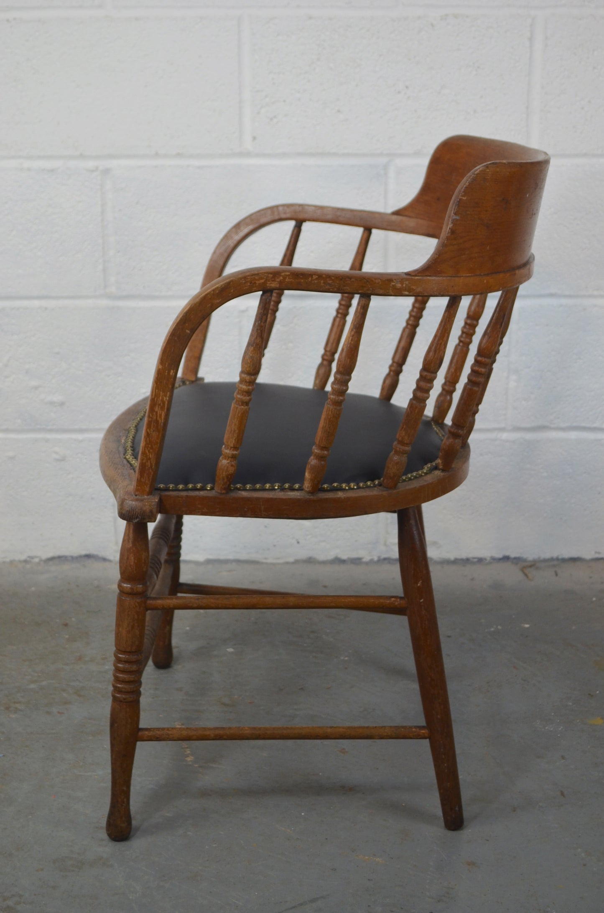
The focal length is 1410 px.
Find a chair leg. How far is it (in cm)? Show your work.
Location: (428, 661)
Endpoints: (406, 508), (455, 828)
Size in the image = √((455 − 406)² + (828 − 508)²) = 324 px
True size ≈ 39.1 cm
Depth = focal length × true size ÷ size in the image = 1410 × 39.1 ÷ 324 = 170.2 cm
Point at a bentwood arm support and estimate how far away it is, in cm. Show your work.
Location: (282, 282)
Endpoints: (153, 380), (531, 257)
Size in the image = √((531 − 153)² + (380 − 257)²) = 398 px
True size ≈ 42.9 cm
Depth = focal length × true size ÷ size in the image = 1410 × 42.9 ÷ 398 = 152.0 cm
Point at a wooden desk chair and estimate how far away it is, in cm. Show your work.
Location: (347, 437)
Endpoints: (111, 837), (489, 142)
Size in the image = √((489 − 111)² + (837 − 142)²) = 791 px
True size ≈ 91.5 cm
Depth = focal length × true size ÷ size in the image = 1410 × 91.5 ÷ 791 = 163.1 cm
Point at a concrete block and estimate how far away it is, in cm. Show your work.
Location: (385, 82)
Endpoints: (253, 88), (527, 74)
Size in the image = √((527 − 253)² + (88 − 74)²) = 274 px
True size ≈ 43.0 cm
Depth = focal length × true size ÷ size in the image = 1410 × 43.0 ÷ 274 = 221.3 cm
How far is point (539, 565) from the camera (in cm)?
245.5
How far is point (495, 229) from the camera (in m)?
1.55
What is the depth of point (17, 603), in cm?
226.8
